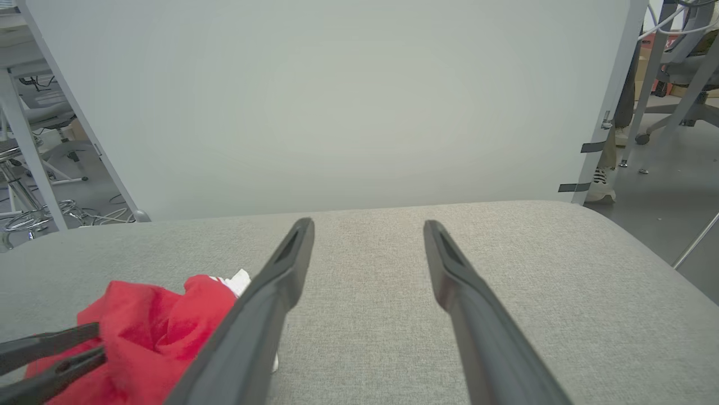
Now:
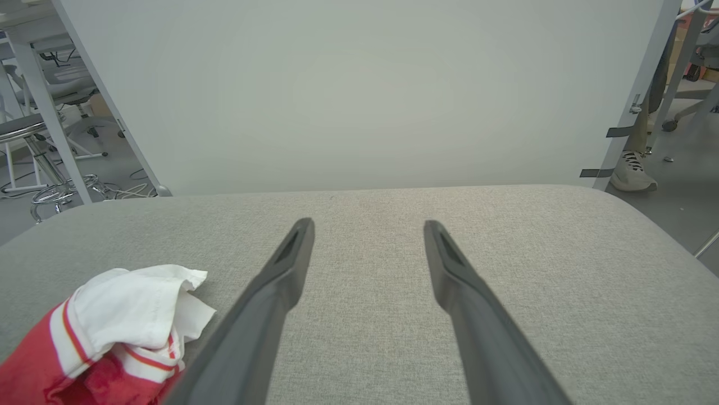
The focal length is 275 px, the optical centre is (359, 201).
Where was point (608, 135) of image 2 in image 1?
[582, 150]
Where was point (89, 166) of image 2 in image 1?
[67, 191]
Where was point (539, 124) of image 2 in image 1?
[515, 141]
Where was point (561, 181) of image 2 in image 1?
[540, 196]
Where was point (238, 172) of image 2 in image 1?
[219, 195]
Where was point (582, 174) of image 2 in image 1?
[560, 189]
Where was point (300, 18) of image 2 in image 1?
[278, 43]
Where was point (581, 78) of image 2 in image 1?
[552, 97]
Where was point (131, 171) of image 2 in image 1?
[111, 196]
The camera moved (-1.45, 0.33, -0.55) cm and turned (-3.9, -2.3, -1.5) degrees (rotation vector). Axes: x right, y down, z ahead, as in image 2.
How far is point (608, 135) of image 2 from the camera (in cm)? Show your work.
In image 1: (582, 150)
Lens distortion: small
Corrected for the turn = (582, 150) rotated by (3.9, 2.3, 1.5) degrees = (606, 135)
Parallax in x = 606 - 608 = -2 px, too small to triangulate
Depth by eye ≈ 54.9 cm
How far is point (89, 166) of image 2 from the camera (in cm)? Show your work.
In image 1: (67, 191)
Lens distortion: too large to triangulate
Depth by eye ≈ 185.4 cm
